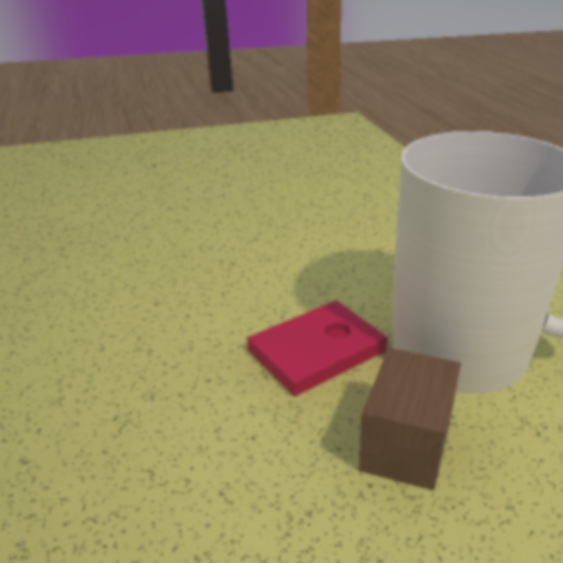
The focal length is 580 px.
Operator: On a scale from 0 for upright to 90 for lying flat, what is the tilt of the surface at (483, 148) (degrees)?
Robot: 0
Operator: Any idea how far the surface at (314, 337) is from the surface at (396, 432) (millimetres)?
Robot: 93
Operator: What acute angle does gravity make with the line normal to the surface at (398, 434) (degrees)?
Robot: 90
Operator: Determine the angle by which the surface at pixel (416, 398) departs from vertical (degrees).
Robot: 90
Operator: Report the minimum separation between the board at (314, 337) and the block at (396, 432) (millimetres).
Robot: 29
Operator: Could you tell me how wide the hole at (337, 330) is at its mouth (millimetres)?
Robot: 14
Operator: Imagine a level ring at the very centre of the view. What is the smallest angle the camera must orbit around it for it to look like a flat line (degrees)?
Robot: 32
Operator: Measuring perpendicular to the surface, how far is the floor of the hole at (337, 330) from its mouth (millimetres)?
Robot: 5
